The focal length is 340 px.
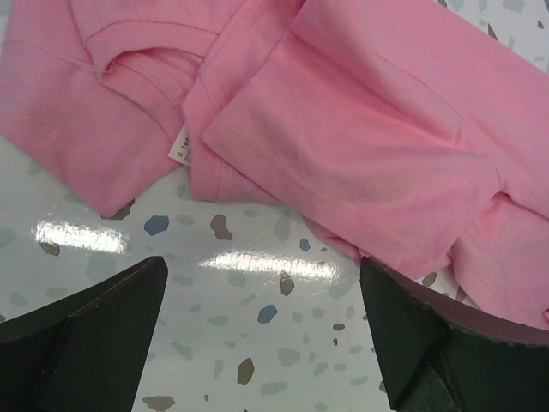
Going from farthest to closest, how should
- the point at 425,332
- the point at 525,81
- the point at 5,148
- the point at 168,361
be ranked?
the point at 525,81
the point at 168,361
the point at 5,148
the point at 425,332

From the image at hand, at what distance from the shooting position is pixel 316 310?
25.1 cm

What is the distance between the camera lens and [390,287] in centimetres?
11.0

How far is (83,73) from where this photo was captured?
0.185 metres

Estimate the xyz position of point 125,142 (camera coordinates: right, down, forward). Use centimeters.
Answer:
(-9.2, -4.0, 19.9)

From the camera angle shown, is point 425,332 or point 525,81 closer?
point 425,332

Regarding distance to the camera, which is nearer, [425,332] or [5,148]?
[425,332]

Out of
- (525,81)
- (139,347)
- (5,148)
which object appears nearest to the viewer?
(139,347)

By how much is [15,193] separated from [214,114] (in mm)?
121

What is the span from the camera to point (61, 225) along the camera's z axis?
0.195 meters

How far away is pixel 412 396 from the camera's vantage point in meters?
0.093

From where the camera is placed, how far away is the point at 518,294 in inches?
12.19

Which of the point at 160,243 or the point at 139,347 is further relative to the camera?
the point at 160,243

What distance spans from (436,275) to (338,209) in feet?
0.410

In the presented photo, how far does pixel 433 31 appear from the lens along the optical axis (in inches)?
9.71

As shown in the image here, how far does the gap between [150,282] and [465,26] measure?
0.931ft

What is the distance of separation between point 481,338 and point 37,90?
0.228 metres

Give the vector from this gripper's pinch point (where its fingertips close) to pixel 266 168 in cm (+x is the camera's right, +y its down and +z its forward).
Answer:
(0.0, -4.8, 5.3)

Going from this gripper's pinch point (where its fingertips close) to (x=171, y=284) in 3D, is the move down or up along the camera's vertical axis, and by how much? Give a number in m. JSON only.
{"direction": "down", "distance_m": 0.025}

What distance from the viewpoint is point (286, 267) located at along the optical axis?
24.0 cm

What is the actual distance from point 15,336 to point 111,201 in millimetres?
144

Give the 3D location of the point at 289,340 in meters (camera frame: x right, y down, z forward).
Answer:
(0.007, 0.098, 0.249)

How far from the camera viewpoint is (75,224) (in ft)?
0.649

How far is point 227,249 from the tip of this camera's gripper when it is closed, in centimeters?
8.2

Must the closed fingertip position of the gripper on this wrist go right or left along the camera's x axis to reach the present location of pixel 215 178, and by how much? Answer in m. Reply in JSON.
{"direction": "left", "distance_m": 0.030}

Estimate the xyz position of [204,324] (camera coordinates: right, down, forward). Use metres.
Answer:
(-0.052, 0.079, 0.228)

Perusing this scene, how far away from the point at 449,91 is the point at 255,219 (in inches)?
6.65
